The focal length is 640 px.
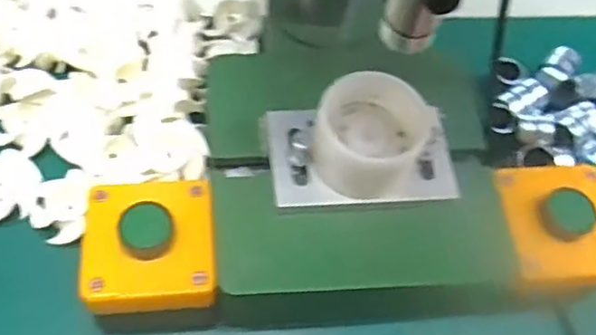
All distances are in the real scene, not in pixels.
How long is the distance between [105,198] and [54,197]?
0.06m

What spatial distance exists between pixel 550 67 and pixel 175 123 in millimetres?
275

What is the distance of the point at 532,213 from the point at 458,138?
61 millimetres

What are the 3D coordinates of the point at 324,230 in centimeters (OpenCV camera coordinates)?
(1.4, 3.4, 34.9)

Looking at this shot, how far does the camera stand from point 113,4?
0.44 m

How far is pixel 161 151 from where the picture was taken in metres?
0.38

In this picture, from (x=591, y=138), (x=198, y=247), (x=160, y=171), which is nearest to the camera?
(x=198, y=247)

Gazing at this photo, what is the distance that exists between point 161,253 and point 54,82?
158 mm

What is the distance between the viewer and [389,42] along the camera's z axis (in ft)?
0.87

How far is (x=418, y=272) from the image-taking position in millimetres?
357

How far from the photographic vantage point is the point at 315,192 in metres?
0.34

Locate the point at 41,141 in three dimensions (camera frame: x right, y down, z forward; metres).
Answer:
(-0.163, -0.016, 0.397)

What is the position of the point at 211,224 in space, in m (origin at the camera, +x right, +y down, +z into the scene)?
(-0.046, 0.030, 0.335)

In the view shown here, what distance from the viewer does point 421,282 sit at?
1.164 ft

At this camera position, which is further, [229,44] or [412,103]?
[229,44]

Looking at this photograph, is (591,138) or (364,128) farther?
(591,138)

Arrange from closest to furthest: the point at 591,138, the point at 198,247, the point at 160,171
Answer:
the point at 198,247 < the point at 160,171 < the point at 591,138

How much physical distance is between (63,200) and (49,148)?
0.126ft

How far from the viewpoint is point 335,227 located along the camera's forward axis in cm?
35.3

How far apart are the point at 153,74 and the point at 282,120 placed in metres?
0.11

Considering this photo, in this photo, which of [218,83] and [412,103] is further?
[218,83]

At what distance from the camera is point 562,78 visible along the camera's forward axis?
1.513 feet

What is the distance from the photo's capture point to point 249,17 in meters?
0.46
